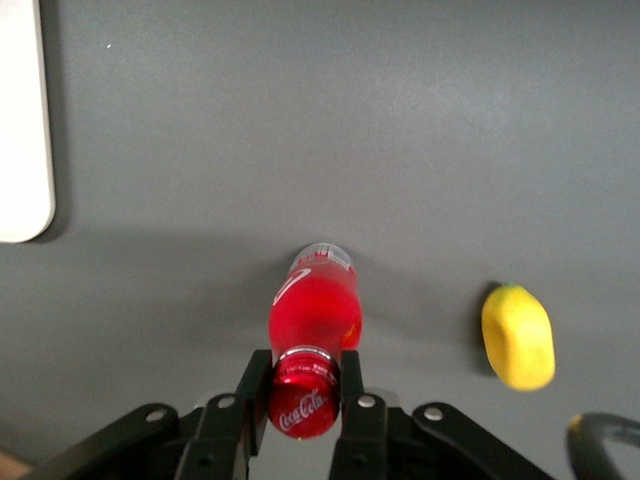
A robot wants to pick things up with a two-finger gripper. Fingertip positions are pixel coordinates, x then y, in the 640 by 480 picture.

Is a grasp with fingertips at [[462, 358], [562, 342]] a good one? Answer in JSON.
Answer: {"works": true}

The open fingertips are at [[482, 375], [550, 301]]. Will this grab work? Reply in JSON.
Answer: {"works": true}

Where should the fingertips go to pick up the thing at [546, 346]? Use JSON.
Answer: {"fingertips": [[458, 346], [563, 319]]}

